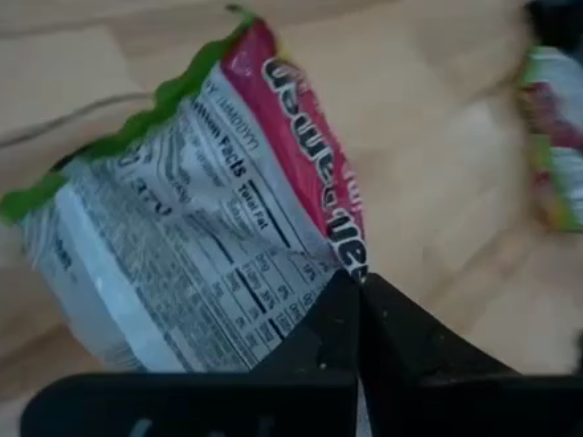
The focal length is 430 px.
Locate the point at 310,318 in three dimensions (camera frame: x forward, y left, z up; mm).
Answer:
(76, -4, -18)

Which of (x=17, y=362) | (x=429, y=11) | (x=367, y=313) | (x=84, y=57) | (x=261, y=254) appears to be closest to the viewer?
(x=367, y=313)

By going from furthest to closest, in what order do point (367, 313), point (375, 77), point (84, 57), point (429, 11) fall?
point (429, 11)
point (375, 77)
point (84, 57)
point (367, 313)

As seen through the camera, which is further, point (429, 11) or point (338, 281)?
point (429, 11)

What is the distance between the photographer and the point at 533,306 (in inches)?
17.84

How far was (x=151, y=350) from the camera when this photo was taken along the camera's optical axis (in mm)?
116

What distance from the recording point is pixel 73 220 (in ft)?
0.404

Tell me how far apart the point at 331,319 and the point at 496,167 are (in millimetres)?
436

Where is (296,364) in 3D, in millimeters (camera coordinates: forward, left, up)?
(61, -1, -21)

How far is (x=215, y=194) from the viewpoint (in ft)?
0.384

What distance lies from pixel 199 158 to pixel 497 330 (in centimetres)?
39.6

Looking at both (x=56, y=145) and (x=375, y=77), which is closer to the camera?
(x=56, y=145)

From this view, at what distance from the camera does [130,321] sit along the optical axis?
117 millimetres

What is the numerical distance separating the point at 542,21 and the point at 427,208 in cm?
36.1

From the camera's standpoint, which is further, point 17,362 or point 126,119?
point 126,119

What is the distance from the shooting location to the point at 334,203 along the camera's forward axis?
11.0 centimetres

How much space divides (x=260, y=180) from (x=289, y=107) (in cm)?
2.1

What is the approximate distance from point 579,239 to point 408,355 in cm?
59.4

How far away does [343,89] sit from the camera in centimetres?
34.2

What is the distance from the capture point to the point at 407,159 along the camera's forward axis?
14.64 inches

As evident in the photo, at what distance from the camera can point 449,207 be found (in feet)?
1.299

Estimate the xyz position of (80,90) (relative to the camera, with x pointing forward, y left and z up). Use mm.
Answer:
(238, 114, 69)
